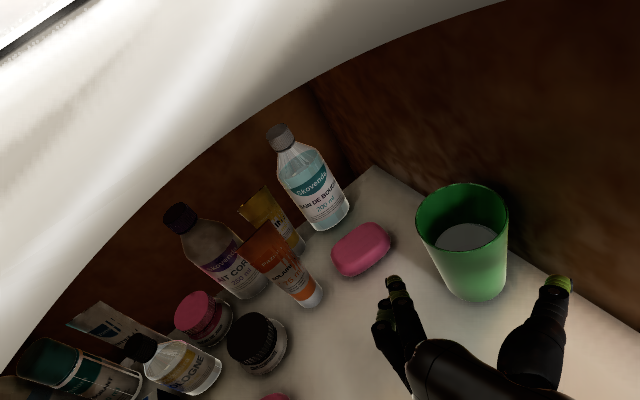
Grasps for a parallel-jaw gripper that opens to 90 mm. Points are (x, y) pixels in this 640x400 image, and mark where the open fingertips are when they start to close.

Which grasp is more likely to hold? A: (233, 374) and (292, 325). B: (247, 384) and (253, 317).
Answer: B

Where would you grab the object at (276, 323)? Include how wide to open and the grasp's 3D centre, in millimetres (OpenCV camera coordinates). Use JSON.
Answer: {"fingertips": [[263, 384], [264, 311]], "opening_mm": 87, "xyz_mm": [-67, 175, 420]}

